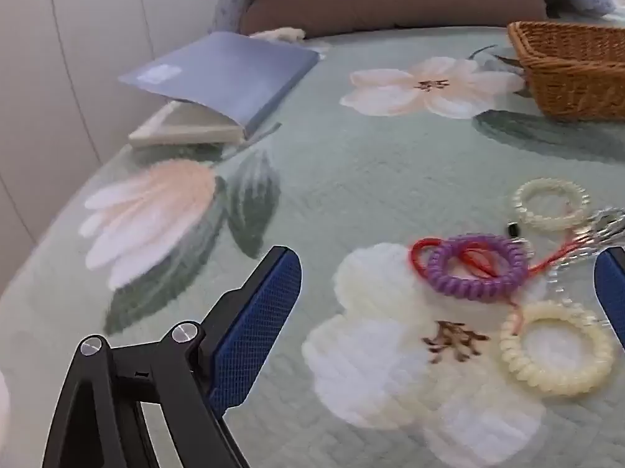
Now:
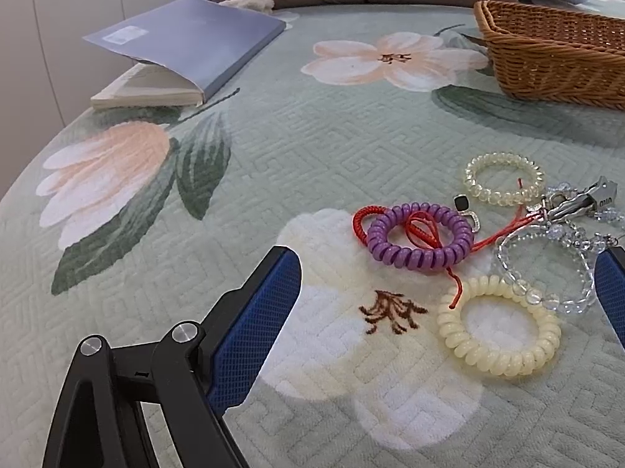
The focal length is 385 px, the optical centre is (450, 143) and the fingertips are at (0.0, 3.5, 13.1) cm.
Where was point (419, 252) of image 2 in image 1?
[478, 282]
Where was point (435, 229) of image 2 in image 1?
[490, 258]
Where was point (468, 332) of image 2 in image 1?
[528, 355]
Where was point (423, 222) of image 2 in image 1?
[478, 251]
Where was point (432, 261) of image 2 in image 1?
[491, 290]
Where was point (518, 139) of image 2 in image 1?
[562, 162]
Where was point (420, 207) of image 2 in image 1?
[474, 237]
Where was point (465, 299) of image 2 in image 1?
[524, 324]
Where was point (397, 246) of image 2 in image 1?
[456, 278]
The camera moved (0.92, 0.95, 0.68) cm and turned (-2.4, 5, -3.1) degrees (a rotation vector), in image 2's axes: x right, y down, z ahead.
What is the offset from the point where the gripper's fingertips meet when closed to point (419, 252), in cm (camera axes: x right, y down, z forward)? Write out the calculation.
Same point in image 1: (478, 282)
Lens distortion: too large to triangulate
Estimated depth ~ 17.6 cm
Right of the camera = (x - centre x) * depth / focal length = (419 - 450) * 17.6 / 385 = -1.4 cm
Down from the camera = (y - centre y) * depth / focal length = (252 - 143) * 17.6 / 385 = 5.0 cm
Offset = (right, down, depth) - fingertips = (-1.4, 5.0, 17.6) - (0.0, 3.5, 13.1) = (-1.4, 1.5, 4.5) cm
Would closing now pinch that exact spot? no
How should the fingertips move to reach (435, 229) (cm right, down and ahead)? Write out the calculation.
Same point in image 1: (490, 258)
Lens distortion: too large to triangulate
Estimated depth ~ 20.0 cm
Right of the camera = (x - centre x) * depth / focal length = (435 - 450) * 20.0 / 385 = -0.8 cm
Down from the camera = (y - centre y) * depth / focal length = (229 - 143) * 20.0 / 385 = 4.5 cm
Offset = (right, down, depth) - fingertips = (-0.8, 4.5, 20.0) - (0.0, 3.5, 13.1) = (-0.8, 1.0, 6.9) cm
Would closing now pinch that exact spot? no
